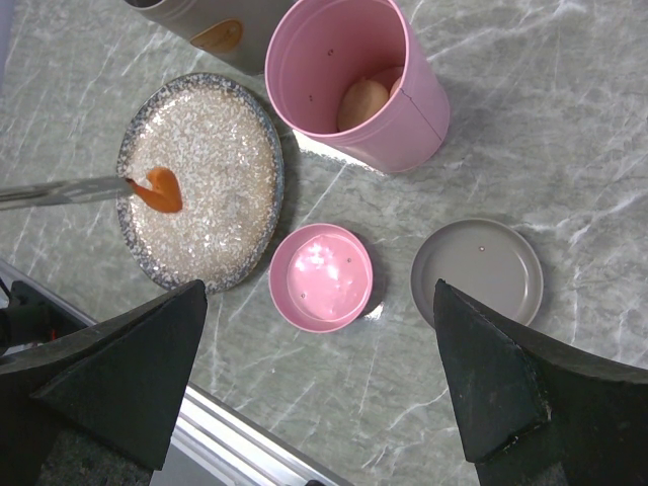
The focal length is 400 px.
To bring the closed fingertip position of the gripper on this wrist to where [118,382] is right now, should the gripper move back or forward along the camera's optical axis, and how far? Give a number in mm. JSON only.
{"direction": "back", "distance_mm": 59}

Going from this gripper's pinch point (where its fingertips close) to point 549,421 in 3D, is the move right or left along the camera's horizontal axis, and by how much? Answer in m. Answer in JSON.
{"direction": "right", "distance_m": 0.044}

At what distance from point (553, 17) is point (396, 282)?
0.909 feet

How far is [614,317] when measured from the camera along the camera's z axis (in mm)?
329

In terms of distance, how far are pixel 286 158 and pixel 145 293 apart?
288mm

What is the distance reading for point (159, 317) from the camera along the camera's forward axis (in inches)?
4.36

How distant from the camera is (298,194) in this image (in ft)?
1.486

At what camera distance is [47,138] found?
65.2 centimetres

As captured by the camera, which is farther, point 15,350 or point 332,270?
point 15,350

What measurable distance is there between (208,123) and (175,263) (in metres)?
0.186

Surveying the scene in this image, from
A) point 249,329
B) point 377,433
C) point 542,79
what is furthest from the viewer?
point 249,329

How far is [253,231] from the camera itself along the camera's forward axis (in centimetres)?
46.7

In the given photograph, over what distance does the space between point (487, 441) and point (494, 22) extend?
383 millimetres

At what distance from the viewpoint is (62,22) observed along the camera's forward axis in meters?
0.630

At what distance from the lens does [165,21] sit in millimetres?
354

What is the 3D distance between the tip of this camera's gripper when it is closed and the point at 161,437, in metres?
0.068

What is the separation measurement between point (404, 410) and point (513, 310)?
0.150m

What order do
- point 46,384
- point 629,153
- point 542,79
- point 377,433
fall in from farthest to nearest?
point 377,433, point 542,79, point 629,153, point 46,384

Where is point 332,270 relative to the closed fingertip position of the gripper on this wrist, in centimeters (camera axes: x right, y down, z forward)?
(0.7, 1.4, 27.8)

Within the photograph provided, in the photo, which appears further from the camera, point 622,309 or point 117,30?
point 117,30

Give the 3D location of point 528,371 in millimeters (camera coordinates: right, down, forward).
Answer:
(38, 25, 76)

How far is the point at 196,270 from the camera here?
50.6cm

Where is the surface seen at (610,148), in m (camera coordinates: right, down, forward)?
(0.232, -0.077, 0.329)

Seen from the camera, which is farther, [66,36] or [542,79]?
[66,36]

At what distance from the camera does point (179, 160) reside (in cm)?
51.6

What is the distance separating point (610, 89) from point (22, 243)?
860 mm

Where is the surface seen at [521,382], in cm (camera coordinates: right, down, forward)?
(3.8, 2.8, 7.8)
